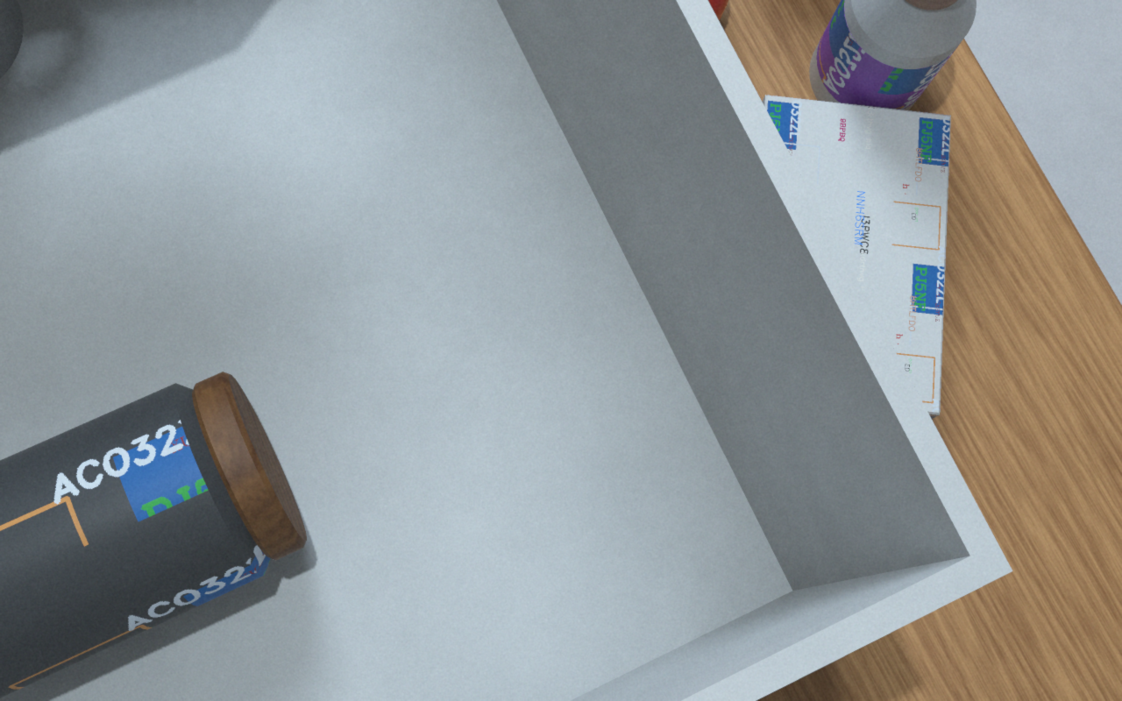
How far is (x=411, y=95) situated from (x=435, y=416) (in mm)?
146

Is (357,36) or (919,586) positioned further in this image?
(357,36)

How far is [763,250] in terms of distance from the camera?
0.404m

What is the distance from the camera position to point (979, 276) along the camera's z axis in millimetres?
600

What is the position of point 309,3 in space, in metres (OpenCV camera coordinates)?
(-0.113, -0.157, 0.610)

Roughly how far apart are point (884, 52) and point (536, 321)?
0.594 ft

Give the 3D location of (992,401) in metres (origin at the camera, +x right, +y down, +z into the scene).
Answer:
(0.188, 0.022, 0.588)

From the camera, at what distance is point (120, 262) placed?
580 millimetres

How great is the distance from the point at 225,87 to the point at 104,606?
239 mm

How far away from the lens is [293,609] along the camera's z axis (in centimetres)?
55.2

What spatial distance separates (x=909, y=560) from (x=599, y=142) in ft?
0.733

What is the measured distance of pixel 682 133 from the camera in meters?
0.431

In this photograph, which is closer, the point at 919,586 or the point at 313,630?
the point at 919,586

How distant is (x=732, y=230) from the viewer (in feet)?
1.395

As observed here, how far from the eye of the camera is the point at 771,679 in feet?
1.123

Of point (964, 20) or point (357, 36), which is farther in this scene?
point (357, 36)

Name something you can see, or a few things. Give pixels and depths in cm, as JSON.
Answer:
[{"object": "jar", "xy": [135, 524], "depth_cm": 47.8}]

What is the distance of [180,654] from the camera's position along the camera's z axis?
54.6 centimetres
